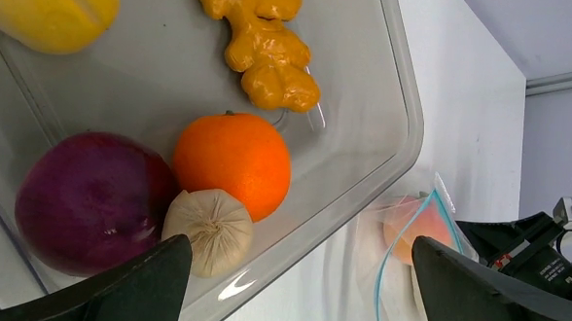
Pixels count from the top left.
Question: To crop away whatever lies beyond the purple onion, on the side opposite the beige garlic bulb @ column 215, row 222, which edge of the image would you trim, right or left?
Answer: left

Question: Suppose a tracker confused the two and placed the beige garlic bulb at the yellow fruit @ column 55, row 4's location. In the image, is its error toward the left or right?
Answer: left

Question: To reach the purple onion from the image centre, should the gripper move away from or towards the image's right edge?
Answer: away from

